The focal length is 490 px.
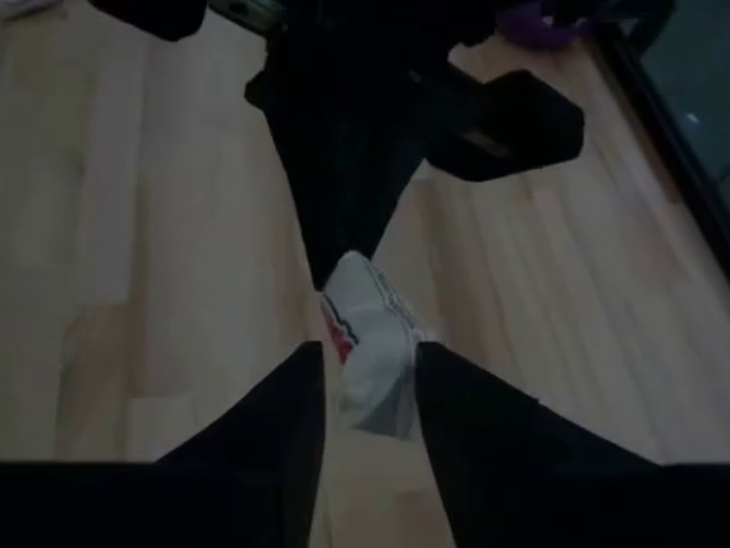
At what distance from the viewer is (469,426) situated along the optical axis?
7.7 cm

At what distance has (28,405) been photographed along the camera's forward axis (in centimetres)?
33.1

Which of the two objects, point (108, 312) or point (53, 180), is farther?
point (53, 180)

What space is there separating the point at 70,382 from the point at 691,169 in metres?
0.596

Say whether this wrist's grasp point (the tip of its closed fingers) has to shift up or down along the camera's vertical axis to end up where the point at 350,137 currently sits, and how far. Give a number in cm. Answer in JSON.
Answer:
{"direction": "up", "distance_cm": 6.2}

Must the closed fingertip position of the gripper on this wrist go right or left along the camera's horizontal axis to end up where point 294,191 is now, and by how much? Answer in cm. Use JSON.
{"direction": "left", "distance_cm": 2.7}

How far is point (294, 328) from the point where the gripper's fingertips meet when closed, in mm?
286

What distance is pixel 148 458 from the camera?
12.90 inches

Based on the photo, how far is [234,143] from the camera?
46.7 centimetres

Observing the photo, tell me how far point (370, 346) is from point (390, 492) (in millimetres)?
256

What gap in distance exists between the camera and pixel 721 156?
179.2 cm

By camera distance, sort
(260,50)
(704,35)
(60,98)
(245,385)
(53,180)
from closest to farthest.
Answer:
1. (245,385)
2. (53,180)
3. (60,98)
4. (260,50)
5. (704,35)

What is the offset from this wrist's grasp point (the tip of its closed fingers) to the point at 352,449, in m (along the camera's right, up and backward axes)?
(-0.012, -0.106, -0.242)

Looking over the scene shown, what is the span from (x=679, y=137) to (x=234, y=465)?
0.611 meters

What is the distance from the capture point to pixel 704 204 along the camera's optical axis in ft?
1.639

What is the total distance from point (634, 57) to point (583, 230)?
0.259 m

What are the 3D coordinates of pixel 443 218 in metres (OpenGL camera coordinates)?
(0.070, 0.050, -0.460)

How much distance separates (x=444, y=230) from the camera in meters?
0.454

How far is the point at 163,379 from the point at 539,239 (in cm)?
34.3

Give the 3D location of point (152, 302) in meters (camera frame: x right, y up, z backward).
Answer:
(-0.168, -0.022, -0.381)

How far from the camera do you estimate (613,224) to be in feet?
1.594

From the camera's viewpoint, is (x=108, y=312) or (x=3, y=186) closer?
(x=108, y=312)

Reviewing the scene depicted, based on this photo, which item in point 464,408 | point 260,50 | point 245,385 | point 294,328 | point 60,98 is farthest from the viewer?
point 260,50

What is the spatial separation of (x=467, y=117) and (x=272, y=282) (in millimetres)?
261

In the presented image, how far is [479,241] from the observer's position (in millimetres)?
455

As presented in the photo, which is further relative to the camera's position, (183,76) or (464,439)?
(183,76)

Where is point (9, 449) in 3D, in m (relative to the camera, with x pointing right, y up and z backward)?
(-0.242, -0.120, -0.316)
